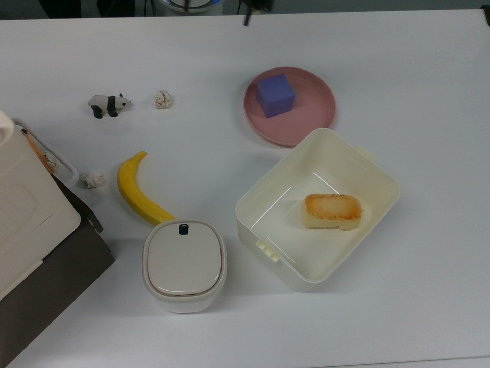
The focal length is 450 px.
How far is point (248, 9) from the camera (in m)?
0.651
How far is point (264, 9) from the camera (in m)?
0.642
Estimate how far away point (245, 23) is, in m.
0.684
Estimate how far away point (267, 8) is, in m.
0.642
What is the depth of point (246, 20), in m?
0.675
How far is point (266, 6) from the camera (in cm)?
63.9
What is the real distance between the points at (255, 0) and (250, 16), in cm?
3.0
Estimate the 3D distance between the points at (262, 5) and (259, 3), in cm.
0.8
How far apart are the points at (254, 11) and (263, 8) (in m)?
0.016
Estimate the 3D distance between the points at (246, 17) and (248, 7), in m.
0.024
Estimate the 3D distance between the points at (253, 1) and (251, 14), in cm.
2.5
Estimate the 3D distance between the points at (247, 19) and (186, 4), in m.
0.092
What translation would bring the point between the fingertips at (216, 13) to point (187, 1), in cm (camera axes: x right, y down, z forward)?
-4.2, -0.8, -2.1
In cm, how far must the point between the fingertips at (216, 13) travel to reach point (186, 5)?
4.9
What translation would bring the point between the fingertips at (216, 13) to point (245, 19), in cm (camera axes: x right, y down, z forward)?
4.3, 1.6, -1.5
